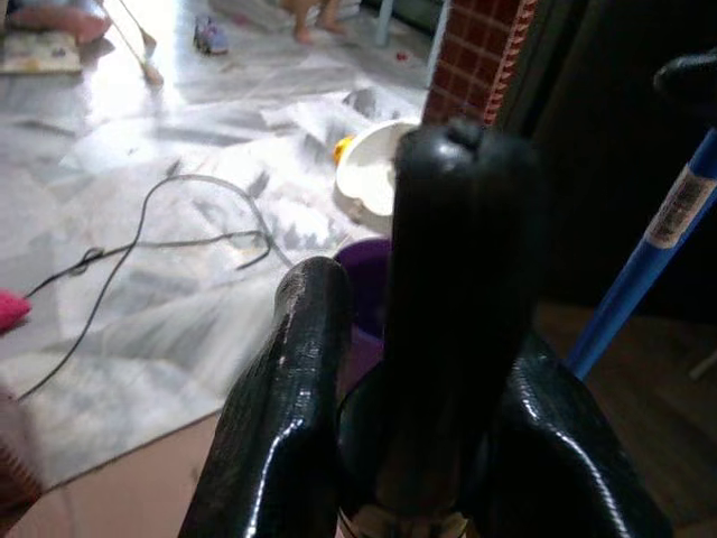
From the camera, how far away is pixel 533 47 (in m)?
0.802

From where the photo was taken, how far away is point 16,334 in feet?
3.033

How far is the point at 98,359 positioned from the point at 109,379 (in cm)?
5.6

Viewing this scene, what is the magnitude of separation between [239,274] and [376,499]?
1128mm

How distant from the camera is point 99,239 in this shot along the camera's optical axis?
1.155 meters

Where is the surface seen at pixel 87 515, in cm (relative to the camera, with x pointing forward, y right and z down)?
(73.3, -44.2, 39.8)

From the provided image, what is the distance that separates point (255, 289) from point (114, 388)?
371 millimetres

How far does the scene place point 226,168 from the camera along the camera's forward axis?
1.477 meters

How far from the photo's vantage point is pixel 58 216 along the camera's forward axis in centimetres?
118.8

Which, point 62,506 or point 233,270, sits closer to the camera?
point 62,506

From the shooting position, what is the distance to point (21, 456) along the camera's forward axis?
706 millimetres

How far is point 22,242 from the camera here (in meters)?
1.103

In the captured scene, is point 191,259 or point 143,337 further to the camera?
point 191,259

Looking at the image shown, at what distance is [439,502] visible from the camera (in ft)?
0.210

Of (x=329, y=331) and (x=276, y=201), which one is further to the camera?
(x=276, y=201)

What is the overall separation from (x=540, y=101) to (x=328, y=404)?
37.76 inches

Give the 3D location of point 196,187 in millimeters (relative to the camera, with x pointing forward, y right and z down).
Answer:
(1382, -503, -245)

